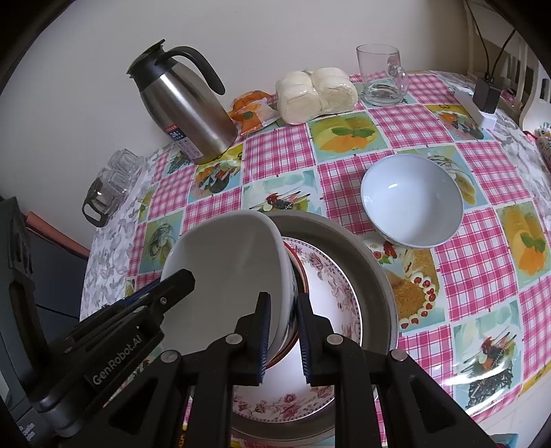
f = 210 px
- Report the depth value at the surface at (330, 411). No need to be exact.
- ~13 centimeters
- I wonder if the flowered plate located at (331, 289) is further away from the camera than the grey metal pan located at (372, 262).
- yep
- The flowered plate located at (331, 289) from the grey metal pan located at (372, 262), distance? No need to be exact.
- ~5 centimeters
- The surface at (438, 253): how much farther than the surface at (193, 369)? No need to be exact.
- ~13 centimeters
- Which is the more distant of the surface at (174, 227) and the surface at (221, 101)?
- the surface at (221, 101)
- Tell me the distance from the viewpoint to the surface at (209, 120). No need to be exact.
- ~34 centimeters
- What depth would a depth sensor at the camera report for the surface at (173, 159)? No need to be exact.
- ~48 centimeters
